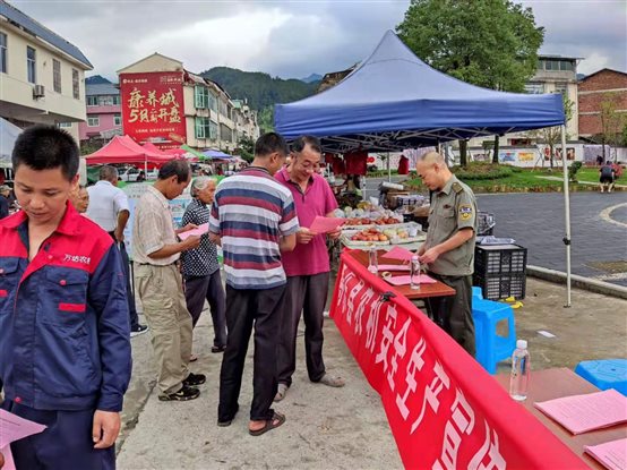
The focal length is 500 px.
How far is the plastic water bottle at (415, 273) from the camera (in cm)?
405.5
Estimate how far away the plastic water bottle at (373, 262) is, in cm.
472.7
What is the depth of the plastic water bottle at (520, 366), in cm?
217.0
